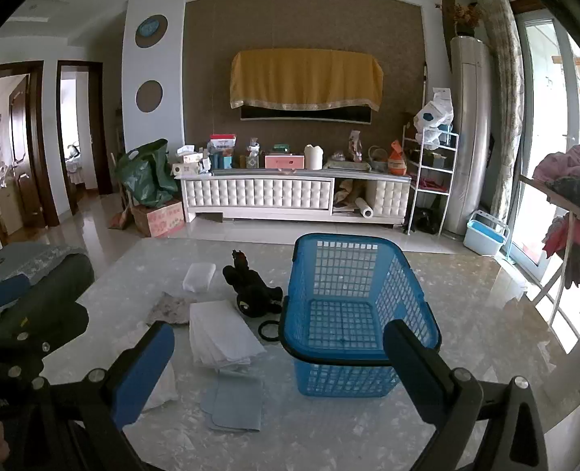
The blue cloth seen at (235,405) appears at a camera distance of 10.2 in.
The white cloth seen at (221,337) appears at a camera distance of 12.9 in.
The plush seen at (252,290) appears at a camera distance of 15.3 in.
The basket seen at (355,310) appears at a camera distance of 16.8 in.
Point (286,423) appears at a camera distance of 9.4 in.
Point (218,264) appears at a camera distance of 22.3 in.
